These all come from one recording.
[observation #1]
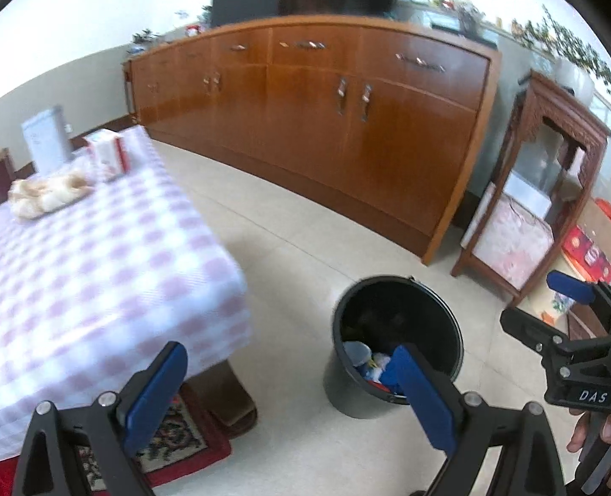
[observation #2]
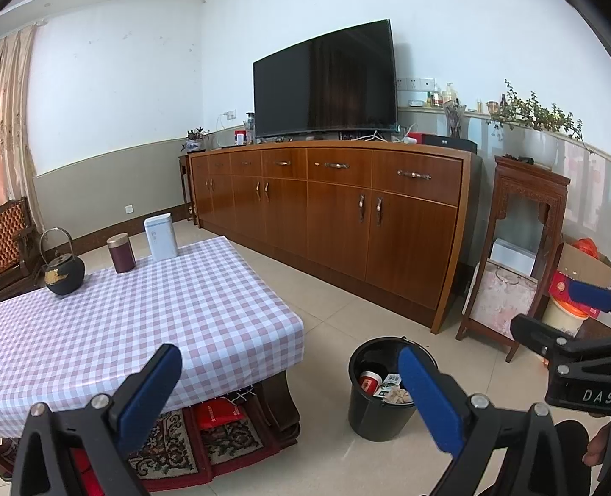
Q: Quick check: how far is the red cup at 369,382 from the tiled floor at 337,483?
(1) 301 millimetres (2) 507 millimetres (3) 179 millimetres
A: 1
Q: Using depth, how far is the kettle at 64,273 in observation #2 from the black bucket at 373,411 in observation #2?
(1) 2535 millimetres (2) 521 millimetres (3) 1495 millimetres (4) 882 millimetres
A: 4
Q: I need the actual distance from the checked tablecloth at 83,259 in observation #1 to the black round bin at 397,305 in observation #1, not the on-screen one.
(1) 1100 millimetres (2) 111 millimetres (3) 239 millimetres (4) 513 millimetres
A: 4
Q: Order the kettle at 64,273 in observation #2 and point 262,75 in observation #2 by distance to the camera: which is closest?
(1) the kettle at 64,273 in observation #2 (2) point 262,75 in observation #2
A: 1
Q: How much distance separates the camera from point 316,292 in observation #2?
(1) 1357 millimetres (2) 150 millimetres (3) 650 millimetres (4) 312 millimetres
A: 1
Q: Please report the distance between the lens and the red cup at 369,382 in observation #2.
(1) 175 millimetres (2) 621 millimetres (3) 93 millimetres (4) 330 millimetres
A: 2
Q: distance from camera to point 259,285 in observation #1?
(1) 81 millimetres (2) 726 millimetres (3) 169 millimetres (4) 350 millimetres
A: 2
